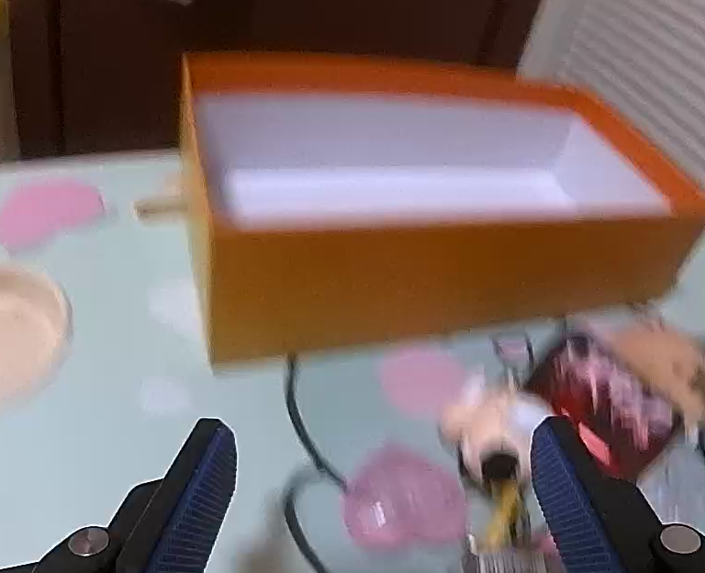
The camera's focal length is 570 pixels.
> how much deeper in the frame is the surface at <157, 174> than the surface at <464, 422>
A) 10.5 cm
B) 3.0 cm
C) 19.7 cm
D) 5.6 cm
A) 10.5 cm
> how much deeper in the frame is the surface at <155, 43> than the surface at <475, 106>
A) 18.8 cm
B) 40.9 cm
B) 40.9 cm
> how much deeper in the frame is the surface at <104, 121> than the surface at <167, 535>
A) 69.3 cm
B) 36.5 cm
A) 69.3 cm
